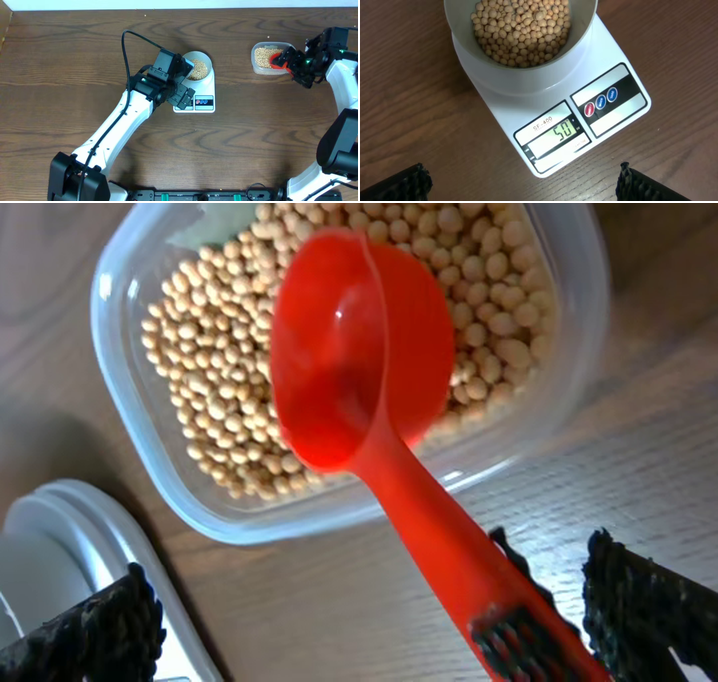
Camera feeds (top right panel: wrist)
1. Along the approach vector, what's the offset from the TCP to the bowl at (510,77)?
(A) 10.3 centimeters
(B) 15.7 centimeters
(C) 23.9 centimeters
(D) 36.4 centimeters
A
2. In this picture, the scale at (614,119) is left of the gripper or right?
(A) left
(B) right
B
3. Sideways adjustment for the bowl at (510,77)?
1.2 centimeters left
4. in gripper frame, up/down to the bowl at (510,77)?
2.0 centimeters up
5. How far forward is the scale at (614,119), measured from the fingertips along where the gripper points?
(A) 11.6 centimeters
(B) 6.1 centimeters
A
